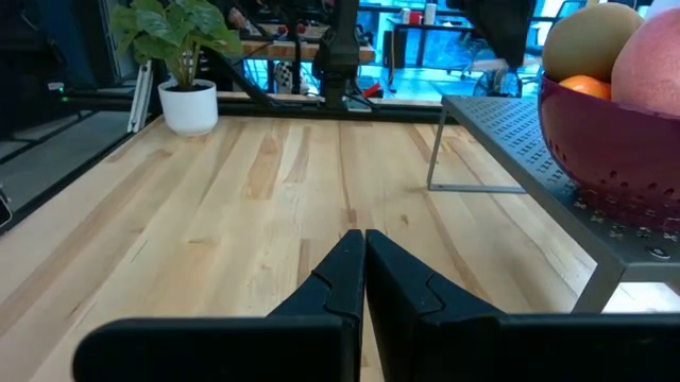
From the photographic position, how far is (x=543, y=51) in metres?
0.219

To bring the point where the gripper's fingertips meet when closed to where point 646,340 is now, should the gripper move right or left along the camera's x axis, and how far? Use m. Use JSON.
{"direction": "right", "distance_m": 0.021}

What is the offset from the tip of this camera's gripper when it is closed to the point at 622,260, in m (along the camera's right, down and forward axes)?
(0.134, 0.018, 0.066)

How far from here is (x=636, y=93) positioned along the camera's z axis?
6.28 inches

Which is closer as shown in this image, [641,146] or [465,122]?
[641,146]

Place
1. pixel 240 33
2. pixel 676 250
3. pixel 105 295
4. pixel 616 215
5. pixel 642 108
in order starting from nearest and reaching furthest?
pixel 642 108 < pixel 676 250 < pixel 616 215 < pixel 105 295 < pixel 240 33

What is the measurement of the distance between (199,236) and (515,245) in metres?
0.361

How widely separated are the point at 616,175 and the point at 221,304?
0.299 m

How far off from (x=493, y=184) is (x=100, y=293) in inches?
20.15

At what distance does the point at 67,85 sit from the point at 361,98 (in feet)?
2.100

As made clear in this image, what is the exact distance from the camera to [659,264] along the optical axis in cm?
17.2

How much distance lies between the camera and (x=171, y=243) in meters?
0.371

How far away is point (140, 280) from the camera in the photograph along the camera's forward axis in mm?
322

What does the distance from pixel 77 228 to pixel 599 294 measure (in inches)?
18.76

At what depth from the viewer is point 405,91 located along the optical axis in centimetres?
365.5

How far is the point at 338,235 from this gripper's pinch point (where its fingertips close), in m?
0.293

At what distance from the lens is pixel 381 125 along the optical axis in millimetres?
737

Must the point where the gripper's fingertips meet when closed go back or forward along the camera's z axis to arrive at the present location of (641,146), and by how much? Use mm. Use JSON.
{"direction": "forward", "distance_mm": 52}

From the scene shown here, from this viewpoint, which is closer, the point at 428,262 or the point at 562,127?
the point at 562,127

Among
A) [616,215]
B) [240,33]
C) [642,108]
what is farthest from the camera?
[240,33]

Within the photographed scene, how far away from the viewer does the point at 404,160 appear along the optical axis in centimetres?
58.5

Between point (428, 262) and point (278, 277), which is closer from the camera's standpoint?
point (278, 277)

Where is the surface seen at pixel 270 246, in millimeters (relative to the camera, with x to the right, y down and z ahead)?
(-73, 63, 376)

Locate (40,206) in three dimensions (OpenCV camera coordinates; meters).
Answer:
(-0.360, 0.021, 0.415)

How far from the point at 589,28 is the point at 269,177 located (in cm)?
40.5

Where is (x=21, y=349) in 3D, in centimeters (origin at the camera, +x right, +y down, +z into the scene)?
(-23.7, 12.0, 25.7)

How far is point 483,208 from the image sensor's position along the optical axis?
0.468 metres
